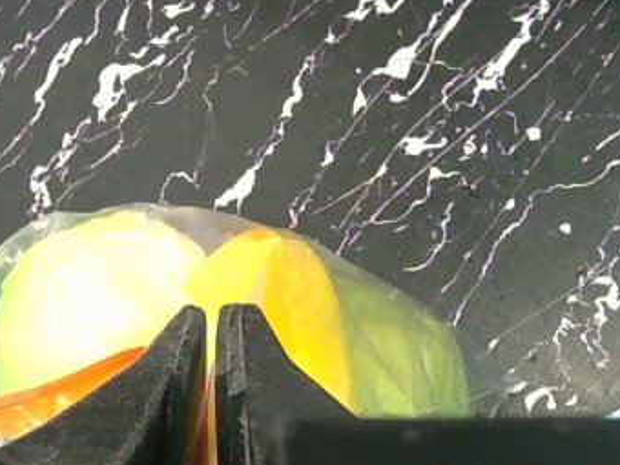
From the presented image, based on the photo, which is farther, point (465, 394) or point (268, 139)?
point (268, 139)

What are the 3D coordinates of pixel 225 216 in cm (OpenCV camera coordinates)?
(-4.7, -0.9, 39.3)

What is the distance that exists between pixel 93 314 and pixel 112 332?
0.010 metres

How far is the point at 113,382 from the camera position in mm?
96

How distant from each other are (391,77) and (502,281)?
0.123 metres

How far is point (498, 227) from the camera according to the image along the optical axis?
0.341 metres

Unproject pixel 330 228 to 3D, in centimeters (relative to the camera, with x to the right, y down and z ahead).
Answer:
(1.0, -0.2, 37.2)

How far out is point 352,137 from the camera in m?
0.381

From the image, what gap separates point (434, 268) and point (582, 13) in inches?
5.60

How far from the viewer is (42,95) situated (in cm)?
47.4

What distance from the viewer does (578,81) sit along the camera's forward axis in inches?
13.65

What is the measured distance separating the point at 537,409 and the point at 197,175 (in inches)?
8.53

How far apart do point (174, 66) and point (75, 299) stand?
24.5cm

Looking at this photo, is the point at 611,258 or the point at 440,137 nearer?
the point at 611,258

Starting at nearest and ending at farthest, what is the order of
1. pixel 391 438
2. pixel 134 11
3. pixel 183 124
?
1. pixel 391 438
2. pixel 183 124
3. pixel 134 11

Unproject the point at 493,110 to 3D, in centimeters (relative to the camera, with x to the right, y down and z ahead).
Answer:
(8.9, -6.0, 35.8)

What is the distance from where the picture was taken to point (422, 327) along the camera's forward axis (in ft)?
1.094

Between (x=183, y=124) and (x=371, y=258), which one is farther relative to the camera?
(x=183, y=124)

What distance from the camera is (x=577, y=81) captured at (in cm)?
34.7

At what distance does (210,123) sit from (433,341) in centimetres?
18.4

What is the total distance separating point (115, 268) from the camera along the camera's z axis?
231 mm

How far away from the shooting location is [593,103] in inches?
13.43

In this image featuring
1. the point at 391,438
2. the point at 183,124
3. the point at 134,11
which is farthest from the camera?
the point at 134,11
